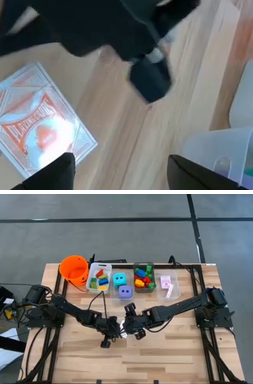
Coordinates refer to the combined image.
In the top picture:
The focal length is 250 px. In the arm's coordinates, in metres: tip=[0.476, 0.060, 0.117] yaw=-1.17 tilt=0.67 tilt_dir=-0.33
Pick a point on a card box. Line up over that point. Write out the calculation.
Card box: pixel (30, 127)
Where the gripper would land: (44, 157)
Error right in the picture ≈ -0.014 m
Error up in the picture ≈ 0.026 m
Picture right, in the arm's axes = (cos(yaw), sin(yaw)) = (cos(-1.17), sin(-1.17)) = (0.390, -0.921)
Picture up, in the arm's axes = (-sin(yaw), cos(yaw)) = (0.921, 0.390)
Move = error right × picture right + error up × picture up = -0.014 × (0.390, -0.921) + 0.026 × (0.921, 0.390) = (0.018, 0.023) m
Target = tip + move = (0.476, 0.060) + (0.018, 0.023) = (0.494, 0.083) m
Distance to move = √(0.018² + 0.023²) = 0.029 m
Already lined up (within 0.02 m)? 0.029 ≥ 0.02, so no
